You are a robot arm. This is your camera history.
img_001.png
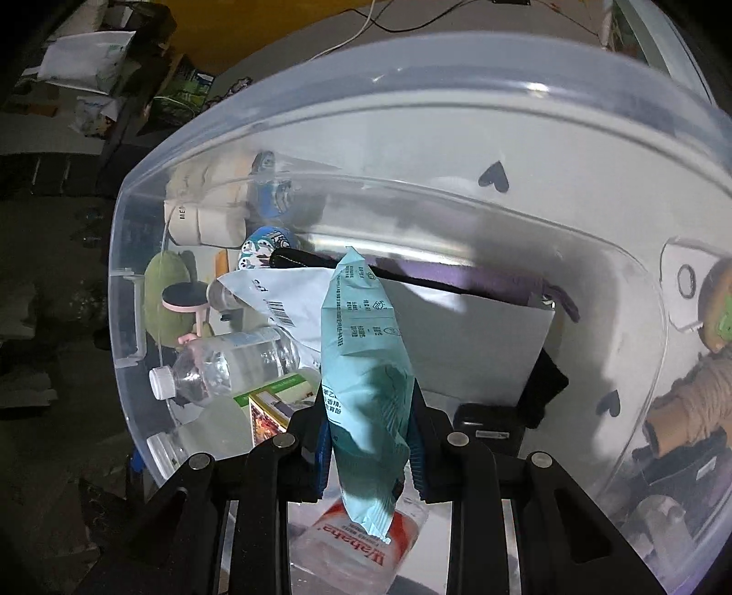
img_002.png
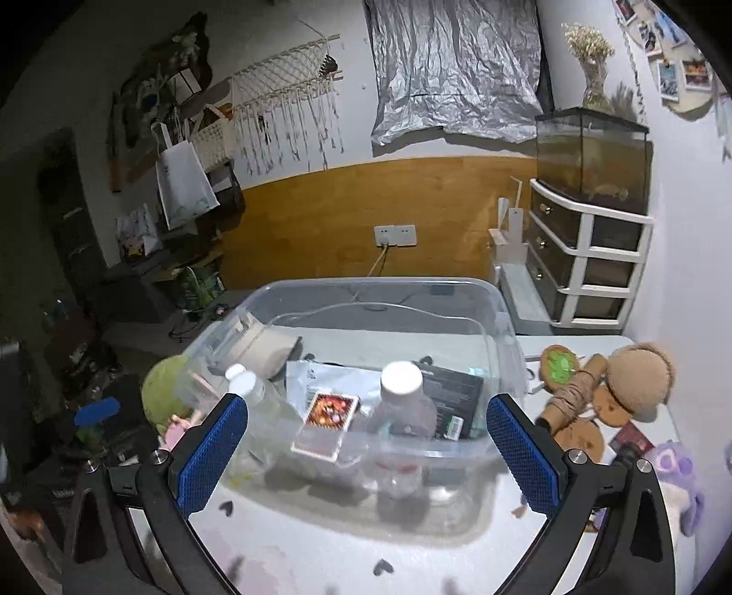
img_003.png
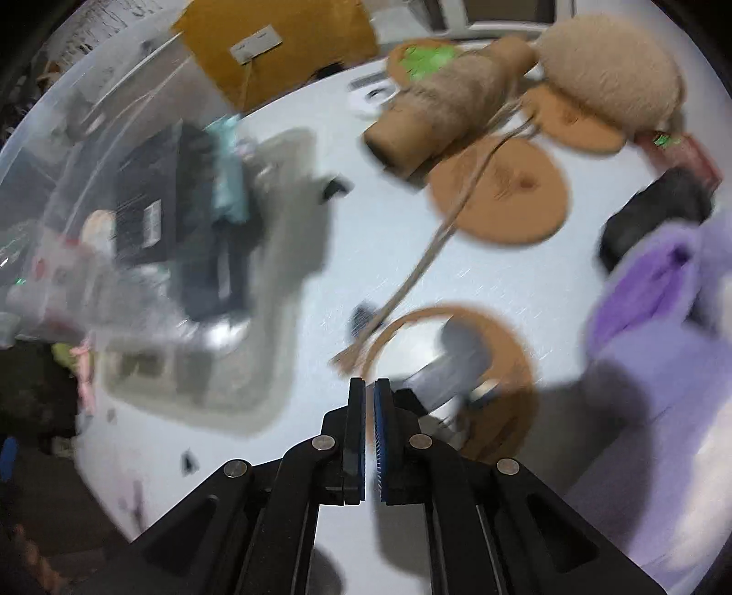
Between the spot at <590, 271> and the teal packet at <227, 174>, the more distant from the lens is the teal packet at <227, 174>.
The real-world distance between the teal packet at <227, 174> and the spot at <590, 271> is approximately 26.2 centimetres.
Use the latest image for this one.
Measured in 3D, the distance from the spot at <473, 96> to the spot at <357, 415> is 23.1 centimetres.
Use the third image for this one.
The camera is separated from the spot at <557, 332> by 13.4 centimetres.
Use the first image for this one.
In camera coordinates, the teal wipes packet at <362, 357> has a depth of 9.0 centimetres.
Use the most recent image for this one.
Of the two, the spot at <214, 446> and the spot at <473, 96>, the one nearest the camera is the spot at <473, 96>.
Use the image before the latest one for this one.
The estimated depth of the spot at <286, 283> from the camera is 46.2 centimetres.
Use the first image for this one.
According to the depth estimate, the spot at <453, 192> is 23.3 centimetres from the camera.
